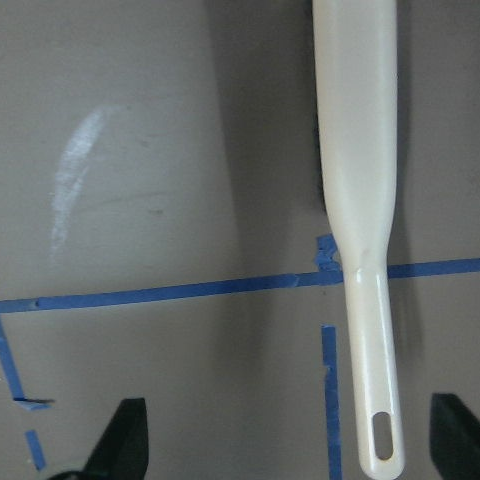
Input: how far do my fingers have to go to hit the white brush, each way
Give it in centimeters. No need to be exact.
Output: 4 to the right / 15 up / 7 forward
